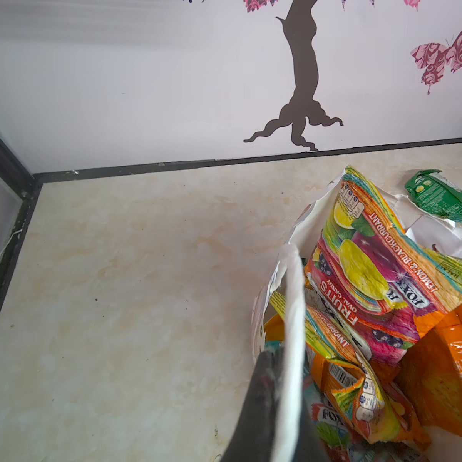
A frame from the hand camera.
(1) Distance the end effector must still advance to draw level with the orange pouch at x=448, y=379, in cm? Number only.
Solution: 6.2
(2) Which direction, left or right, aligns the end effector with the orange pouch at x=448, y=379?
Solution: right
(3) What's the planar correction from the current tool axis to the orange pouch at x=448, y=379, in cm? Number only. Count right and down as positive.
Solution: (13.6, 10.1)
